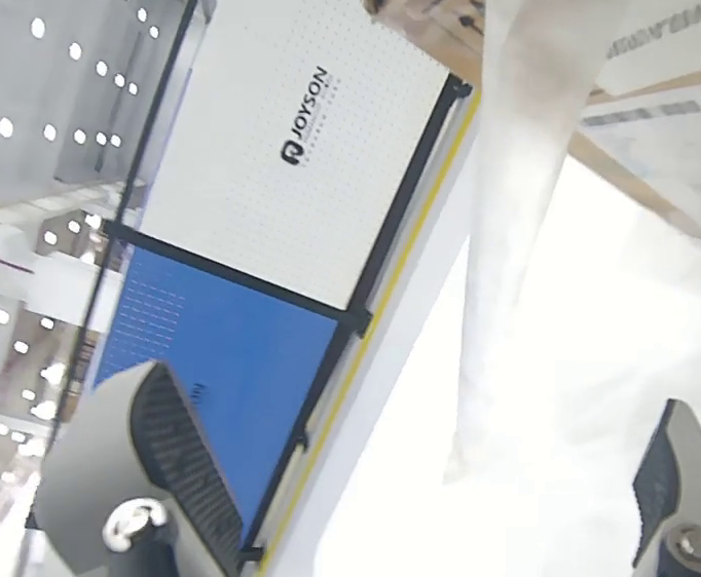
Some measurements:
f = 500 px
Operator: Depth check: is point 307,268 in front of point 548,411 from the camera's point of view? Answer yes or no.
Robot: No.
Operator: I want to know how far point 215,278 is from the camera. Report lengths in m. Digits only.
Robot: 2.32
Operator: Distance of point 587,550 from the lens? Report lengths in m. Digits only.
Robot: 0.19
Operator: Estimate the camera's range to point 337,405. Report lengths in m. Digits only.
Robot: 2.38
